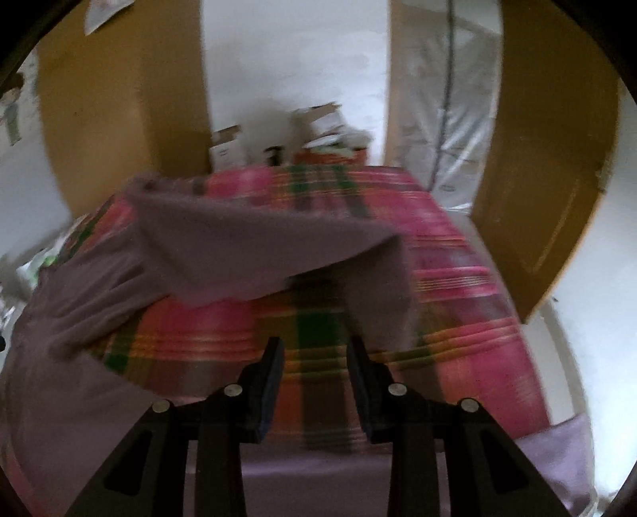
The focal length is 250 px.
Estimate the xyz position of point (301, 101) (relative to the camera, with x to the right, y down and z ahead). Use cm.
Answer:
(-7.6, -92.5, 102.5)

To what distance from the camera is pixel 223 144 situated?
1.09 metres

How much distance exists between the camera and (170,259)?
188 millimetres

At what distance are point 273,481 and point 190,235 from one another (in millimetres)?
182

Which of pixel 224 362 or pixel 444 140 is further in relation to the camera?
pixel 444 140

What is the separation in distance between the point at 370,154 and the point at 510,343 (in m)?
1.29

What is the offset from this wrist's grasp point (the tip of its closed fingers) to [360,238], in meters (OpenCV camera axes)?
(0.027, -0.062, 0.020)

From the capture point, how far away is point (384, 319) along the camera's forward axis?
179mm

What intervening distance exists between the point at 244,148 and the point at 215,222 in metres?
1.29

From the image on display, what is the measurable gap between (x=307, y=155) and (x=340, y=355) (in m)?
1.07

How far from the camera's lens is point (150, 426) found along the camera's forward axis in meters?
0.05

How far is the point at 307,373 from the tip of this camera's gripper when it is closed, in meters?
0.06

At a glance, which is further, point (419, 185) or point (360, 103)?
point (360, 103)

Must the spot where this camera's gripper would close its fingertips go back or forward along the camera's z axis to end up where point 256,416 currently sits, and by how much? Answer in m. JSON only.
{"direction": "back", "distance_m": 0.061}

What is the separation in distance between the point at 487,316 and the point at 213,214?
263 mm

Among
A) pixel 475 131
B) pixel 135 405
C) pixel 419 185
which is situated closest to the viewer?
pixel 135 405

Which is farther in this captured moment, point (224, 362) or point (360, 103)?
point (360, 103)

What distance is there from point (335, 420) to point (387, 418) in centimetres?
9.7

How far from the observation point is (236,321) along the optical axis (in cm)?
21.2

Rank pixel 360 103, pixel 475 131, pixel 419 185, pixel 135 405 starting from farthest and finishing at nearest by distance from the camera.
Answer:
1. pixel 475 131
2. pixel 360 103
3. pixel 419 185
4. pixel 135 405

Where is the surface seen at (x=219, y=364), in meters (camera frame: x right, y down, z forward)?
(-0.079, 0.070, 0.182)

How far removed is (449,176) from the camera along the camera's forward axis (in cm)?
150.0

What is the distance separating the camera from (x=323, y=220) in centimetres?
14.7

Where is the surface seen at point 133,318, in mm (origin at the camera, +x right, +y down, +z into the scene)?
(-202, 43, 213)

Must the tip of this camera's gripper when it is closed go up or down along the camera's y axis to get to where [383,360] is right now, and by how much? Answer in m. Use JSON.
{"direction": "down", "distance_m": 0.028}

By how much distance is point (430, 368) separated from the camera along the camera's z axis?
0.17 meters

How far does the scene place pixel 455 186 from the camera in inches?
60.96
